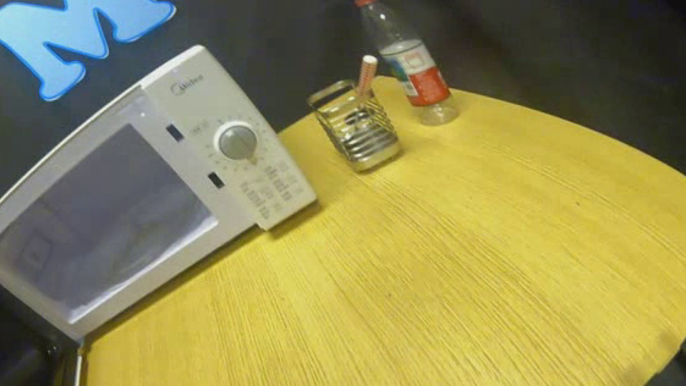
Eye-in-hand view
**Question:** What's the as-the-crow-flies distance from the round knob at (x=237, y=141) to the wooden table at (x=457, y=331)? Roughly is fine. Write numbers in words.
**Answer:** Twenty-eight centimetres.

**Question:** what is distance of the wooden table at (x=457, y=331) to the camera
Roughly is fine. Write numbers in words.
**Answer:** Twenty-eight centimetres.

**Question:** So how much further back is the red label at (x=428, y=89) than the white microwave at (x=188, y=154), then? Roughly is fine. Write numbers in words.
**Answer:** Twelve centimetres.

